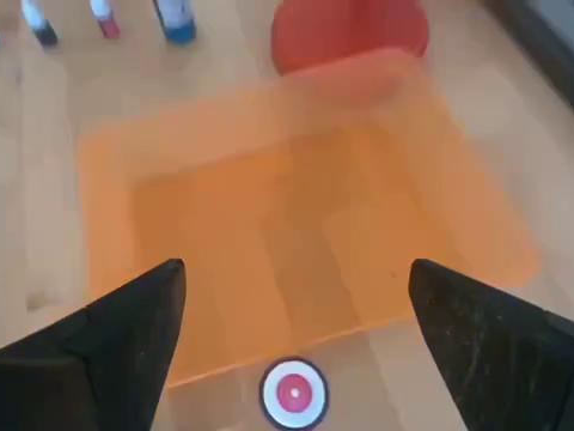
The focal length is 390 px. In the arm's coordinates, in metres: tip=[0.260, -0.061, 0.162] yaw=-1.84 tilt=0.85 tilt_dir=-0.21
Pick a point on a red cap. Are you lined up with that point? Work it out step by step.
Red cap: pixel (293, 393)
Going straight down, the gripper lands at: (287, 363)
Gap right in the picture ≈ 0.003 m
Gap up in the picture ≈ -0.019 m
Picture right, in the arm's axes = (cos(yaw), sin(yaw)) = (cos(-1.84), sin(-1.84)) = (-0.266, -0.964)
Picture up, in the arm's axes = (-sin(yaw), cos(yaw)) = (0.964, -0.266)
Move = gap right × picture right + gap up × picture up = 0.003 × (-0.266, -0.964) + (-0.019) × (0.964, -0.266) = (-0.019, 0.002) m
Goal = tip + move = (0.260, -0.061) + (-0.019, 0.002) = (0.241, -0.059) m
Length of the move = √((-0.019)² + 0.002²) = 0.019 m
Lined up (within 0.02 m)? 0.019 < 0.02, so yes
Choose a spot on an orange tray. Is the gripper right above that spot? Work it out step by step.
Orange tray: pixel (289, 228)
Going straight down, the gripper lands at: (287, 363)
Gap right in the picture ≈ 0.006 m
Gap up in the picture ≈ 0.098 m
Picture right, in the arm's axes = (cos(yaw), sin(yaw)) = (cos(-1.84), sin(-1.84)) = (-0.266, -0.964)
Picture up, in the arm's axes = (-sin(yaw), cos(yaw)) = (0.964, -0.266)
Move = gap right × picture right + gap up × picture up = 0.006 × (-0.266, -0.964) + 0.098 × (0.964, -0.266) = (0.093, -0.032) m
Goal = tip + move = (0.260, -0.061) + (0.093, -0.032) = (0.353, -0.093) m
Length of the move = √(0.093² + (-0.032)²) = 0.098 m
Lined up (within 0.02 m)? 0.098 ≥ 0.02, so no
